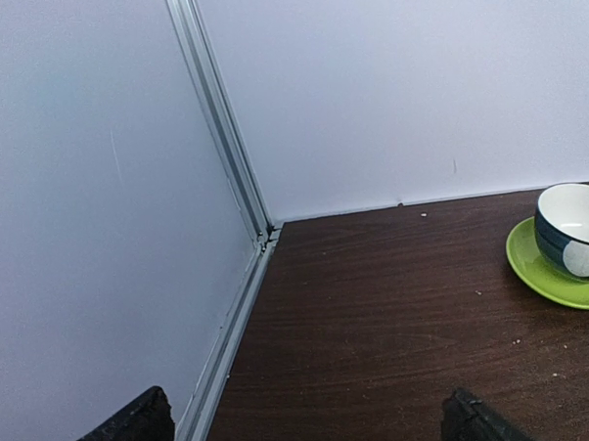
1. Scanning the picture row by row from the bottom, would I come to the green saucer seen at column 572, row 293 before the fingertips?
No.
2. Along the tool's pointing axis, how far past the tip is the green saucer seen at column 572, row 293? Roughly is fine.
Still 0.13 m.
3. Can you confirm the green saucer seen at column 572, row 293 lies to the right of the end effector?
yes
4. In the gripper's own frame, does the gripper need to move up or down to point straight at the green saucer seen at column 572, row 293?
It's down in the gripper's frame.
